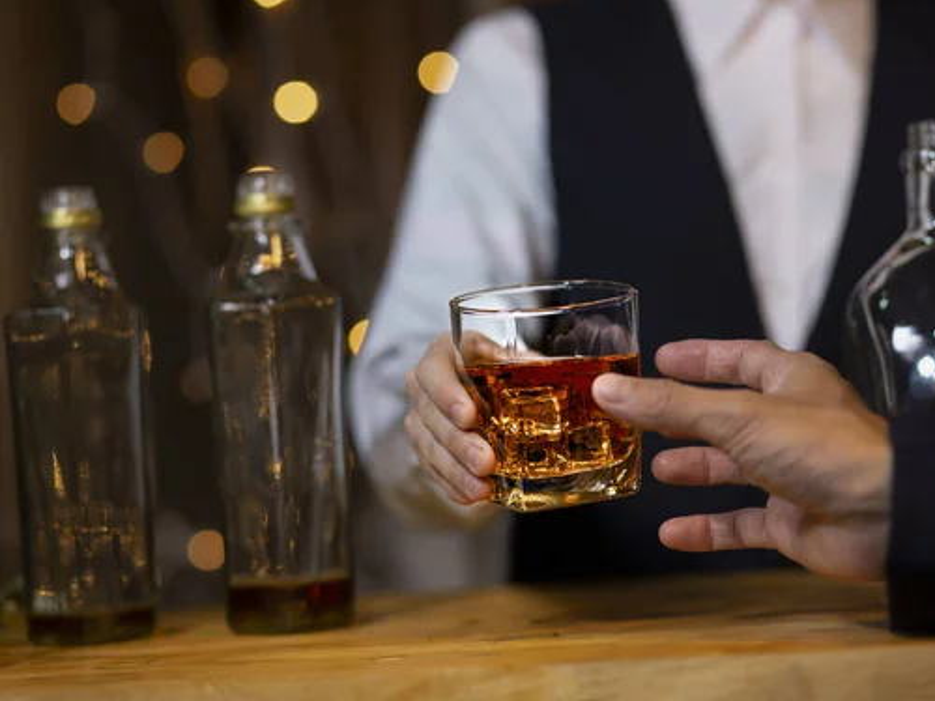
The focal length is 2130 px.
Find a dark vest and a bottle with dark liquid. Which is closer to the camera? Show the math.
Dark vest: pixel (692, 223), depth ≈ 158.7 cm
Bottle with dark liquid: pixel (281, 421), depth ≈ 110.8 cm
Compare the depths: 110.8 < 158.7
Answer: bottle with dark liquid
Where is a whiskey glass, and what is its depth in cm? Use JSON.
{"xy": [550, 389], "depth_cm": 98.6}
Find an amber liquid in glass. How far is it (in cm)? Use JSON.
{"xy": [556, 432], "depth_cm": 99.0}
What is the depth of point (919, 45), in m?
1.643
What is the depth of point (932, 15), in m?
1.665
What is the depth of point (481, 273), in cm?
155.2
